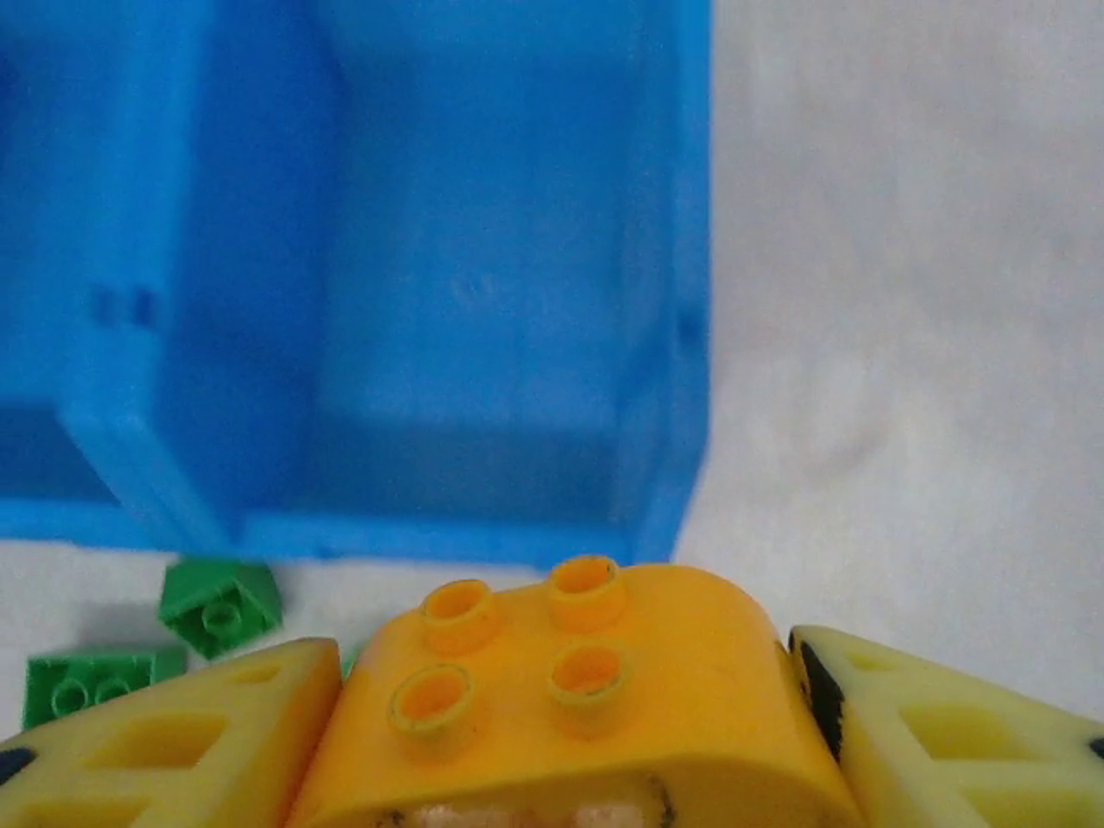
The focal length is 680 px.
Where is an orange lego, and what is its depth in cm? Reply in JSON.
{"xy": [604, 694], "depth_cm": 6.1}
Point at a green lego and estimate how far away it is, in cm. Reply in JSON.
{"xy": [219, 604], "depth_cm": 24.8}
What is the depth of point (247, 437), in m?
0.232
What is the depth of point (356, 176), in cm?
30.0
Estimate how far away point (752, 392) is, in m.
0.283
